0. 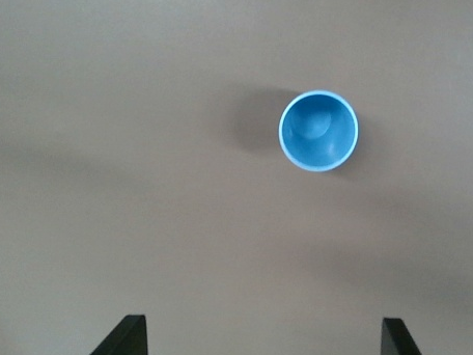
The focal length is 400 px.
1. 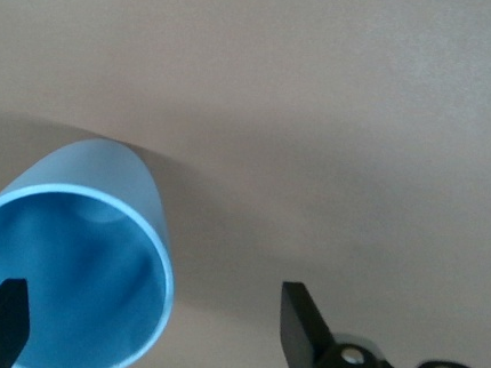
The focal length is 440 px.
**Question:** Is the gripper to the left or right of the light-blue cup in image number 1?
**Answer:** right

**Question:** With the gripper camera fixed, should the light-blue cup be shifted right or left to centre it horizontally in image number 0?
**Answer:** left

